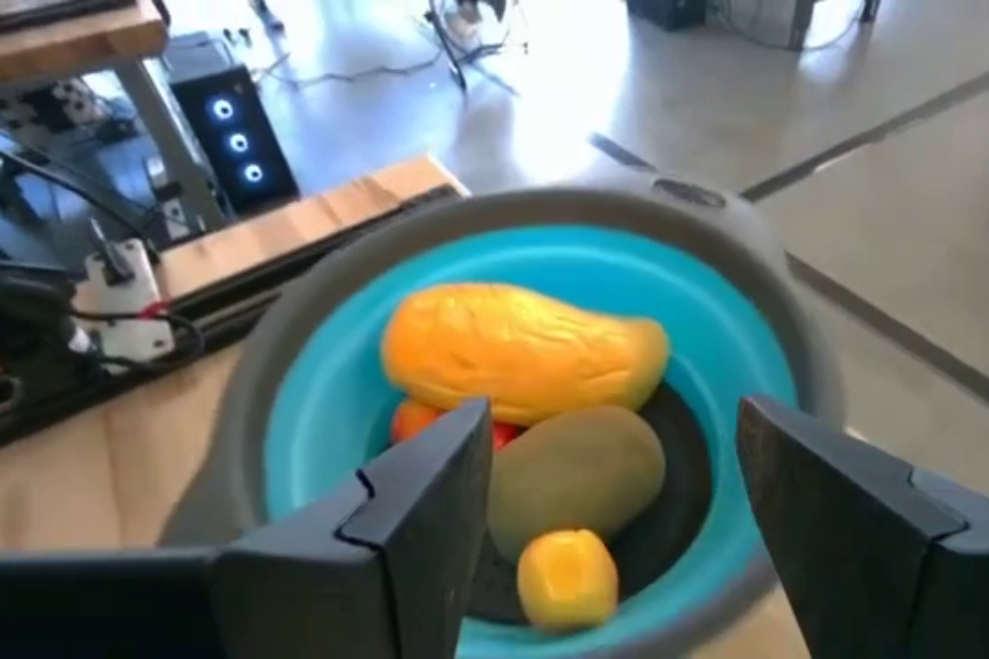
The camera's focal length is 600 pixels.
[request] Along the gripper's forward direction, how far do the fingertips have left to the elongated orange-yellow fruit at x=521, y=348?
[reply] 11.8cm in the pointing direction.
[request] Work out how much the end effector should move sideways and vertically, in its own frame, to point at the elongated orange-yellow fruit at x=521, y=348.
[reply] Move 3.1cm left and 3.3cm down.
